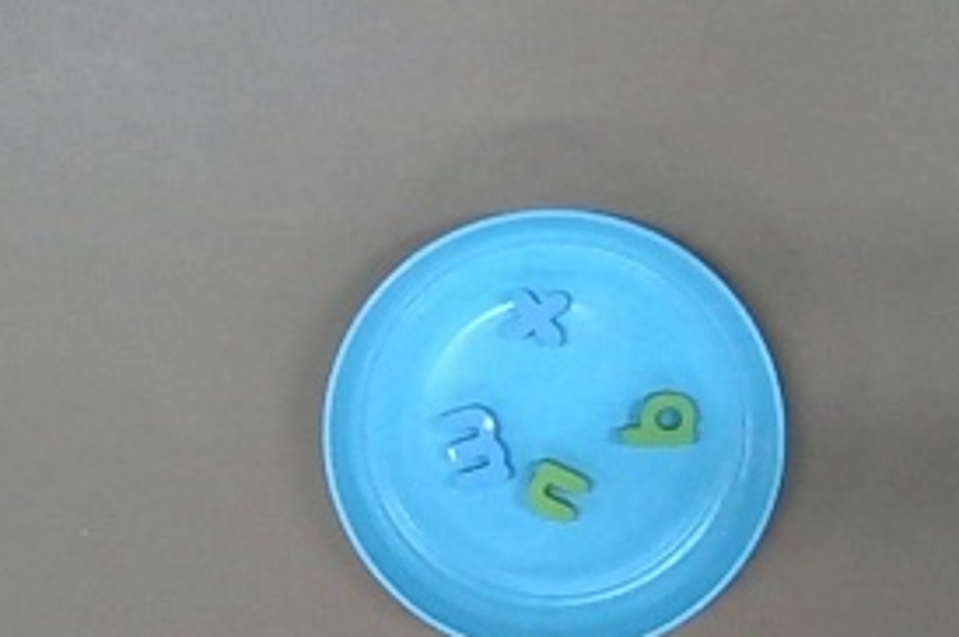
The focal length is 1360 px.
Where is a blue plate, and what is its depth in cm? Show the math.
Pixel: (554, 404)
Endpoints: (327, 434), (785, 434)
Size in pixels = 785 - 327 = 458 px
Real size: about 19.9 cm
Distance = focal length * real size / size in pixels = 1360 * 19.9 / 458 = 59.1 cm
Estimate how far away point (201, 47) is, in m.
0.60
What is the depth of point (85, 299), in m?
0.62
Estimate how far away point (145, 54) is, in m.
0.60
